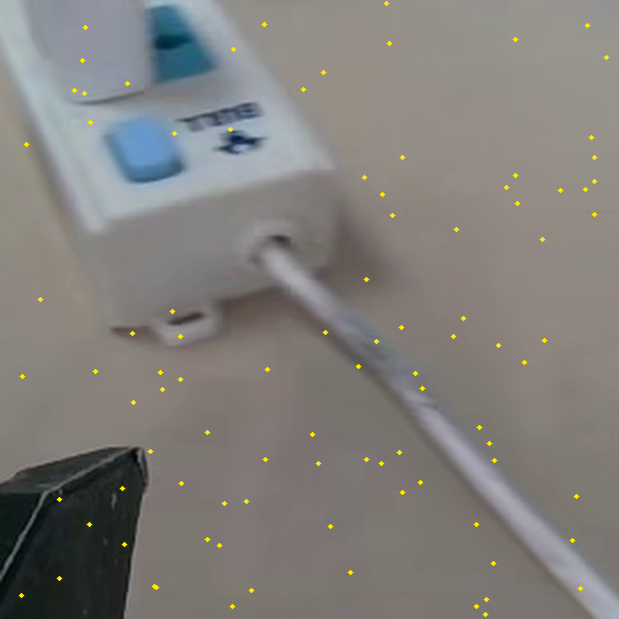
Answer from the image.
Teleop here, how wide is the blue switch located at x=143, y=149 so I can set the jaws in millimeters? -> 14 mm
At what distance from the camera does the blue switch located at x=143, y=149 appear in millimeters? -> 196 mm
